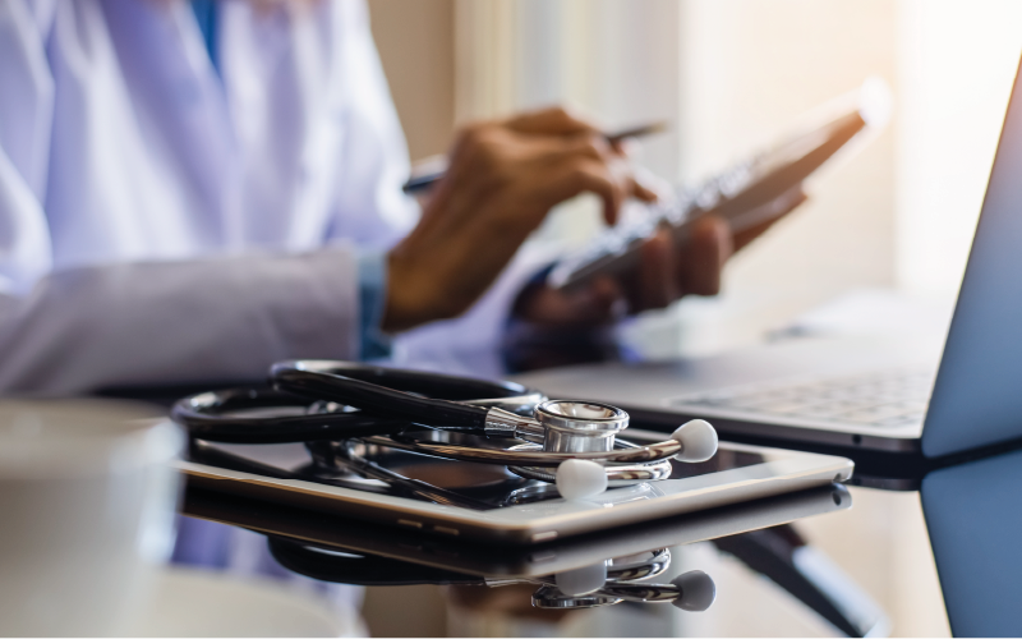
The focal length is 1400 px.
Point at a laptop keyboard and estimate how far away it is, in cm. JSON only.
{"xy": [832, 399], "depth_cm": 67.8}
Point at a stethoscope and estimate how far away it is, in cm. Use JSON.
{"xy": [441, 426], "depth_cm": 48.5}
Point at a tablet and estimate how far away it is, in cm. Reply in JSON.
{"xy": [506, 491], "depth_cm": 46.5}
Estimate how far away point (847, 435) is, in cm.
58.9
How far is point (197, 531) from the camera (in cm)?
46.7
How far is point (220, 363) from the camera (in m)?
0.939
